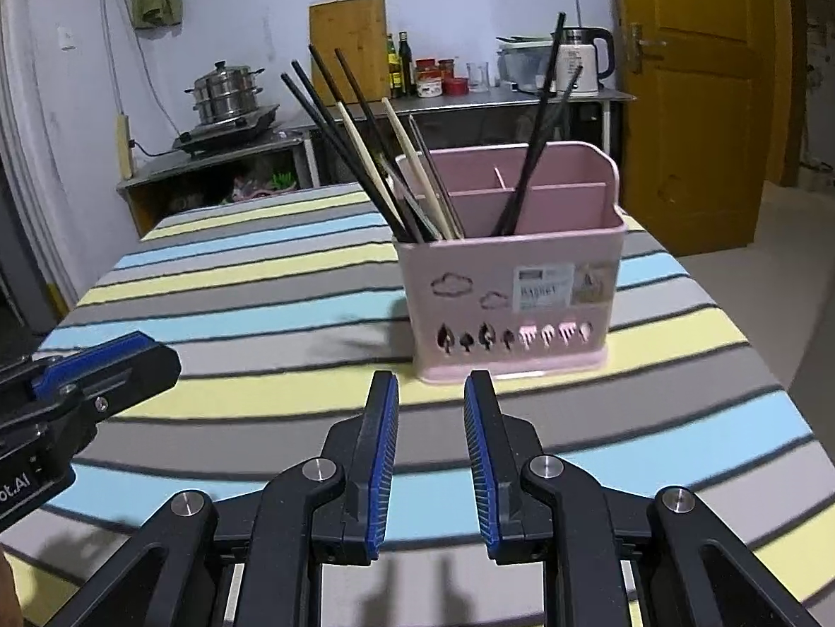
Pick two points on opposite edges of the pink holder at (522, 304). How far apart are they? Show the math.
Physical span ~ 17.0 cm
Opposite edges: (503, 145), (520, 375)
Span in the image = sqrt((520 - 503)**2 + (375 - 145)**2) = 231 px
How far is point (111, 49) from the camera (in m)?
1.16
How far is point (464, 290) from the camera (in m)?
0.27
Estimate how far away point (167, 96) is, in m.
1.55
